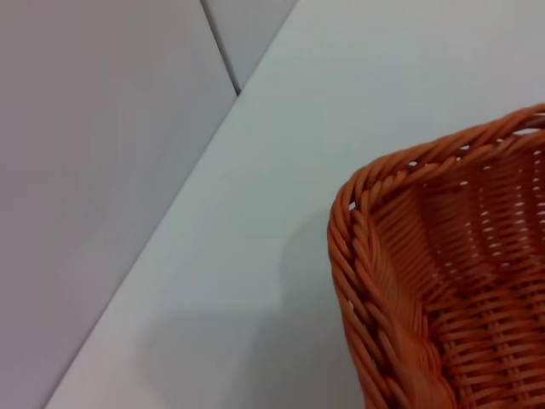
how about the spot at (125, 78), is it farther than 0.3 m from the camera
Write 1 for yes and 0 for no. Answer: 0
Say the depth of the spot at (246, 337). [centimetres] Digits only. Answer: 28.7
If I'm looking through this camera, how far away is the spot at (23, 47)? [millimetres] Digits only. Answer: 182
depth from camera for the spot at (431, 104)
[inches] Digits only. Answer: 12.8
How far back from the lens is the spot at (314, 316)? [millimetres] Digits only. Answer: 281
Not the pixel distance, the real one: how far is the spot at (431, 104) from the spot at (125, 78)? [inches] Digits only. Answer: 7.4
